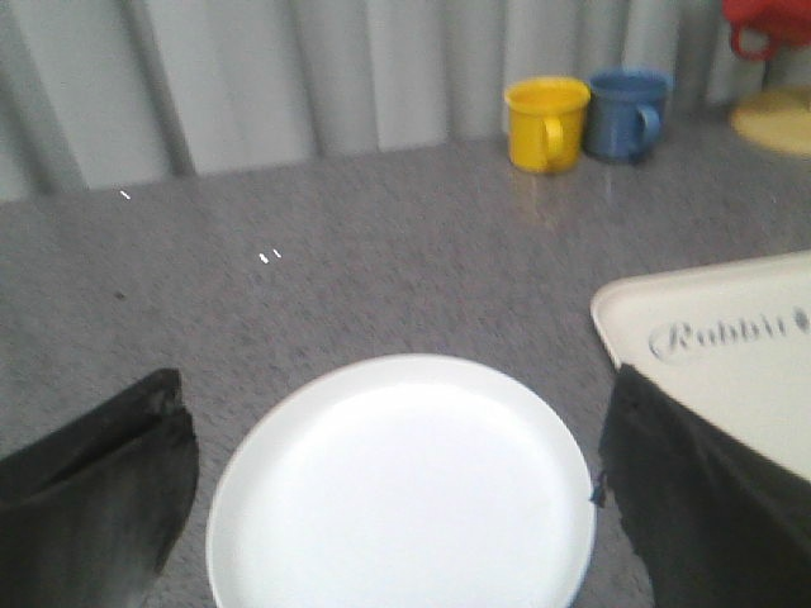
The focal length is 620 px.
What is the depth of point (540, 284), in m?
0.449
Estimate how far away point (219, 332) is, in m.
0.447
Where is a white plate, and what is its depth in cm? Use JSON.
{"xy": [412, 480], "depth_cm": 33.4}
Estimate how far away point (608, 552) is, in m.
0.294
